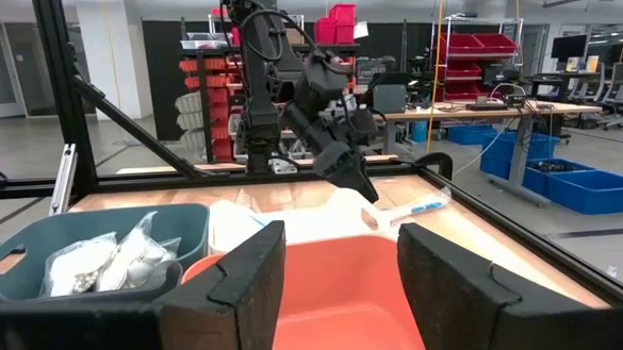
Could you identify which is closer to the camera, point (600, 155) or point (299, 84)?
point (299, 84)

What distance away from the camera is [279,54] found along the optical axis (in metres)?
0.587

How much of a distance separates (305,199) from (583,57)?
192.91 inches

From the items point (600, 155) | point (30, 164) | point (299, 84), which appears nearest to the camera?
point (299, 84)

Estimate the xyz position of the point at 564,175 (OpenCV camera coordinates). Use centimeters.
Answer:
(196.8, 0.0, 268.7)

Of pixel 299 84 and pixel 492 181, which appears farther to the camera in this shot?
pixel 492 181

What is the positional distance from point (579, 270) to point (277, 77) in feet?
1.588

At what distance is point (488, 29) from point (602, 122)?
1902 mm

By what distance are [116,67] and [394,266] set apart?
5.006m

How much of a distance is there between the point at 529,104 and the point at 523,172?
0.559 meters

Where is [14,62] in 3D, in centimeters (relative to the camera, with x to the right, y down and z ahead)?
(-387.9, -147.3, 437.5)

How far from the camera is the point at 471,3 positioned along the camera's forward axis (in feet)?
15.068

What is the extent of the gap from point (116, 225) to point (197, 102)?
2.412m

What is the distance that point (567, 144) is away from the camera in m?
4.016

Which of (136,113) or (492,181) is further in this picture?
(136,113)

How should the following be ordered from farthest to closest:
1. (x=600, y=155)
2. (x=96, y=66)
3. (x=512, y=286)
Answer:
(x=96, y=66) > (x=600, y=155) > (x=512, y=286)

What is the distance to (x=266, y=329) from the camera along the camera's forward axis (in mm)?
81

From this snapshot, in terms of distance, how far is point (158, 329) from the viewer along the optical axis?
0.035 meters

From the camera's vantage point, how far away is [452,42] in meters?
3.825

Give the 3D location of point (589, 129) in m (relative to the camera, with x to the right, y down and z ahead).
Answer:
(3.681, -0.607, 4.585)

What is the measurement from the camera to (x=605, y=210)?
2493 mm

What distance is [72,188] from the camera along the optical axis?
2.366 ft

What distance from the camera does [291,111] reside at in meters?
0.531
